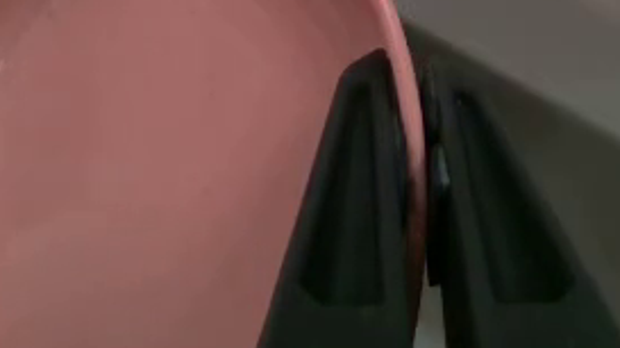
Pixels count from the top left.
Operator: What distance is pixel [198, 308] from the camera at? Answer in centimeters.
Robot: Roughly 15.5 centimeters.
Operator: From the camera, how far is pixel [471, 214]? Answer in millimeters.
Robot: Looks like 91 millimeters.
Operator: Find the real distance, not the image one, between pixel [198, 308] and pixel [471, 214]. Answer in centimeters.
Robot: ~7.9 centimeters
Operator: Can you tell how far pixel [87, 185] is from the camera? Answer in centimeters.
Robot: Its depth is about 18.0 centimeters.
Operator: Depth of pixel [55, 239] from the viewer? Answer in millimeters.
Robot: Maybe 184 millimeters.
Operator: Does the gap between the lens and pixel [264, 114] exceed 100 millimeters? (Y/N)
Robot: Y
